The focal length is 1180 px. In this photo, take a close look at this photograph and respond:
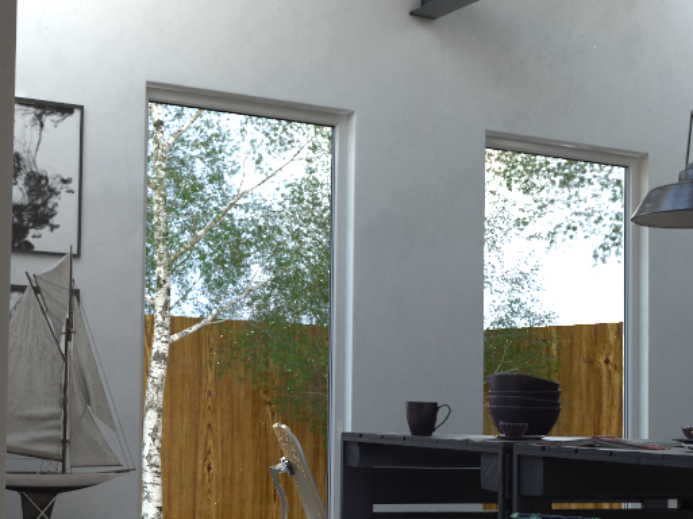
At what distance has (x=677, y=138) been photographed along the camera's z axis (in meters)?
6.29

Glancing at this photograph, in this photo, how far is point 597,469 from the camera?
3488 mm

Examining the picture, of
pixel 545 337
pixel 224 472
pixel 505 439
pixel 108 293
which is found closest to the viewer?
pixel 505 439

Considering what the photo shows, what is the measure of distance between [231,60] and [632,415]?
2.63m

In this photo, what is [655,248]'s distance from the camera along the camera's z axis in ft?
20.2

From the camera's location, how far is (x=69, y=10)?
4475 mm

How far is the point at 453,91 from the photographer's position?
552cm

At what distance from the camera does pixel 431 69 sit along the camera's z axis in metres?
5.46

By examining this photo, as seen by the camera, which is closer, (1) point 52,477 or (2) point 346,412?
(1) point 52,477

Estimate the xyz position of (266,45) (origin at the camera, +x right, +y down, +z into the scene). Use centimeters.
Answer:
(-32, -88, 498)

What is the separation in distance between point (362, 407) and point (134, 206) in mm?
1314

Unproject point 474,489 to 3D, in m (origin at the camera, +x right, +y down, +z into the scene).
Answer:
(0.44, 0.83, 4.41)

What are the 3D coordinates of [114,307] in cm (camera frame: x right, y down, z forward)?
(-87, 18, 446)

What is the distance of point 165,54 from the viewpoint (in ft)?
15.4

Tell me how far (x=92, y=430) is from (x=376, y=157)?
1.95 metres

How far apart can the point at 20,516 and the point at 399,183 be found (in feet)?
7.22

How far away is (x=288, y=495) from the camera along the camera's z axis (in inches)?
195

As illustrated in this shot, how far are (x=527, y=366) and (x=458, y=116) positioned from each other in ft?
3.87

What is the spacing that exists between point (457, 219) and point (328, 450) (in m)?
1.18

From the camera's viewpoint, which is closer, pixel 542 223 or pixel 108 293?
pixel 108 293

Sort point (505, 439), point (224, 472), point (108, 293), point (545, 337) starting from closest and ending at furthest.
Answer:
1. point (505, 439)
2. point (108, 293)
3. point (224, 472)
4. point (545, 337)

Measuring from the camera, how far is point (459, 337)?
5.42 metres

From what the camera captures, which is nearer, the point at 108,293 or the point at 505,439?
the point at 505,439
